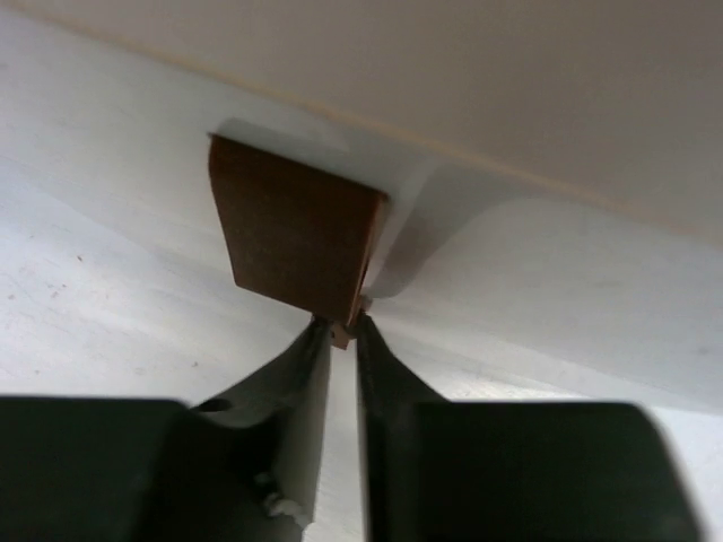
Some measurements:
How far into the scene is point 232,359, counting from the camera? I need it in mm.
Depth: 250 millimeters.
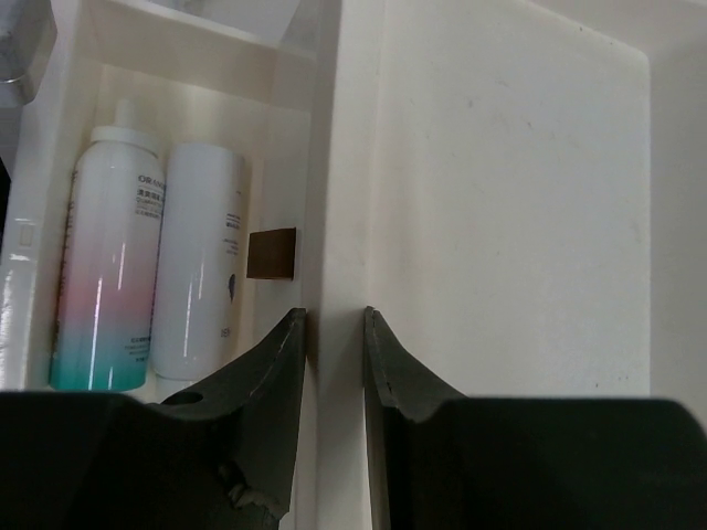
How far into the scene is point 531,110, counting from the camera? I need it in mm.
Depth: 196 millimeters.
